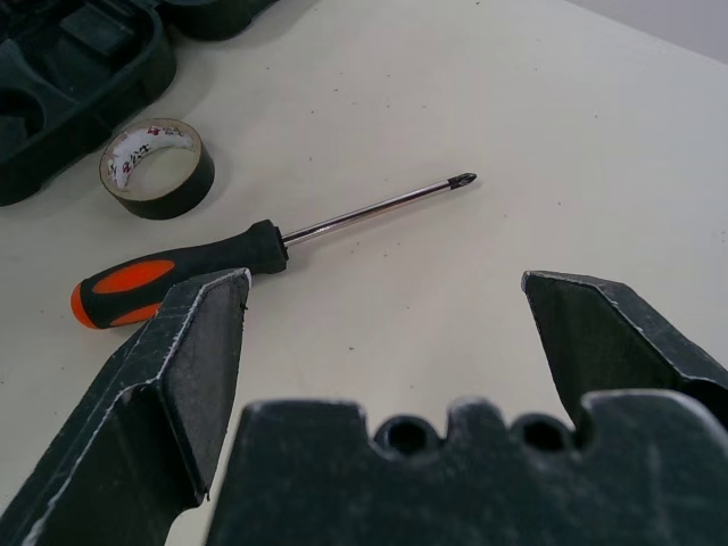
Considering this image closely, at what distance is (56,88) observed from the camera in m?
0.24

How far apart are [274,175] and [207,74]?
0.09 m

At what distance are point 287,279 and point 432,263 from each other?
0.07 m

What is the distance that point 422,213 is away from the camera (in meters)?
0.22

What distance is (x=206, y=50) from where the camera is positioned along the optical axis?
0.909ft

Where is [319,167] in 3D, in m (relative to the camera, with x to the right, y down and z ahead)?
(-0.022, -0.053, 0.237)

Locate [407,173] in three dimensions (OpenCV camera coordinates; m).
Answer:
(0.023, -0.049, 0.233)

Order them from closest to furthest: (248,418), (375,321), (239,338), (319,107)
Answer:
(248,418) → (239,338) → (375,321) → (319,107)

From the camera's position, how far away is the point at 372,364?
190mm

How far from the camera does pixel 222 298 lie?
0.08 m

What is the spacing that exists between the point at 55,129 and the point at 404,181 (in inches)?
6.87

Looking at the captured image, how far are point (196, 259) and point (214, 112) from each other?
0.11 metres

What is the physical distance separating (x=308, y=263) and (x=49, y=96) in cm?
16.5

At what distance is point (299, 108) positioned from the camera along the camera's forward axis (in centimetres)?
25.5

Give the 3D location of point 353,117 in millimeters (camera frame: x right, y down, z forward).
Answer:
(-5, -84, 250)

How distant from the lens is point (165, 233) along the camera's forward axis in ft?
0.74

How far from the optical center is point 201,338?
7.2 centimetres

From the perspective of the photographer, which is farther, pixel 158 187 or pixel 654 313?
pixel 158 187

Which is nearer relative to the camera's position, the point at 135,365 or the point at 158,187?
the point at 135,365

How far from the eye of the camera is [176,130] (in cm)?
23.6

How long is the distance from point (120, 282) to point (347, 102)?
0.15m

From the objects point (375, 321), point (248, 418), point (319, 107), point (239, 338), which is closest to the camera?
point (248, 418)
